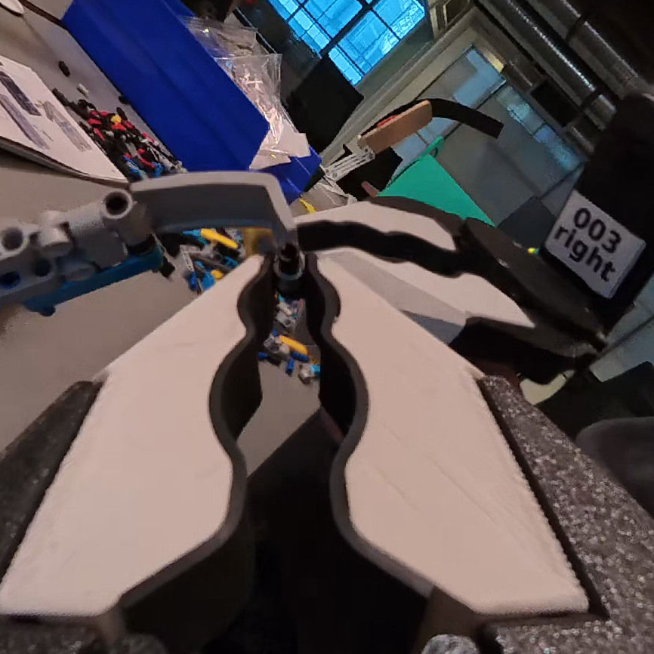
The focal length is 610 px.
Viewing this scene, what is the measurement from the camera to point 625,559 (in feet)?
0.231

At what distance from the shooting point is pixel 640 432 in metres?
0.417

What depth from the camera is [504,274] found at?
23.8 cm

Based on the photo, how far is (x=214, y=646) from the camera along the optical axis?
0.196m

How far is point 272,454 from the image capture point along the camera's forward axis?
1.165 ft

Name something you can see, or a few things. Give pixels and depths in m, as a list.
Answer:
- blue bin (172, 79): 0.632 m

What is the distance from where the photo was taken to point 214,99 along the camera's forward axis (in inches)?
24.40

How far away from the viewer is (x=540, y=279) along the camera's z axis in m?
0.254

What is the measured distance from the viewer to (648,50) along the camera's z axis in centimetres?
495.0
